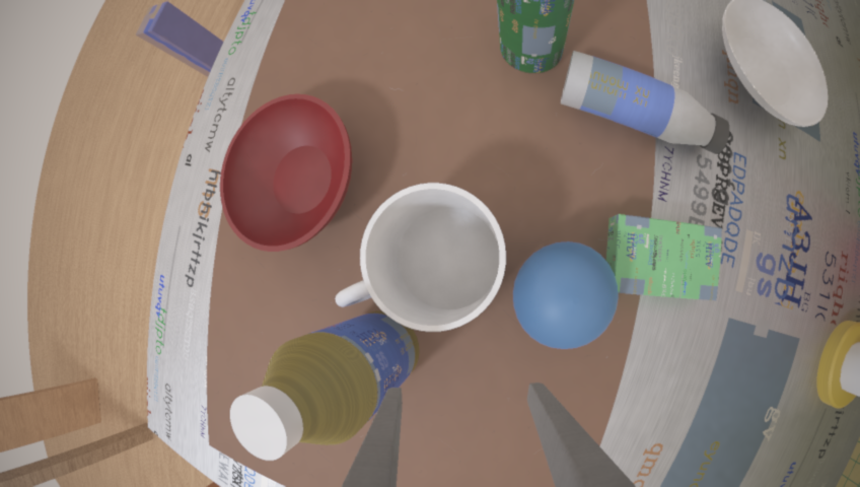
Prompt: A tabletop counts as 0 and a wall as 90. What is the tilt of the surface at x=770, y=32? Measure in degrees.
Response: About 36 degrees.

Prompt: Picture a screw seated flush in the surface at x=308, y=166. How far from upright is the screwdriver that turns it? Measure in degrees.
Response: About 0 degrees.

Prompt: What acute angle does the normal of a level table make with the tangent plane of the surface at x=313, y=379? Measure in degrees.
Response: About 29 degrees.

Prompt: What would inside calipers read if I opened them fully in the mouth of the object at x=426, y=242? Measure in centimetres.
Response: About 8 centimeters.

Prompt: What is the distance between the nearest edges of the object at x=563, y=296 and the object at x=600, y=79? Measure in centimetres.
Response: About 10 centimeters.

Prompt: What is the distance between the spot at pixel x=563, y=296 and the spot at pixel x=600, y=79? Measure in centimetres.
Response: About 15 centimeters.

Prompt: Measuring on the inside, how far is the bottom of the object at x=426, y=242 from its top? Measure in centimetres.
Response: About 7 centimeters.

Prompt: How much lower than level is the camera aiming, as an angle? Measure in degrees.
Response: About 78 degrees.

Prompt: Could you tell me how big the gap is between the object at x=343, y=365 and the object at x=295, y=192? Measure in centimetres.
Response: About 6 centimeters.

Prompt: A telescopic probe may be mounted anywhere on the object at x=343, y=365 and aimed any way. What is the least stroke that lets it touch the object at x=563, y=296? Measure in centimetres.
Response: About 8 centimeters.

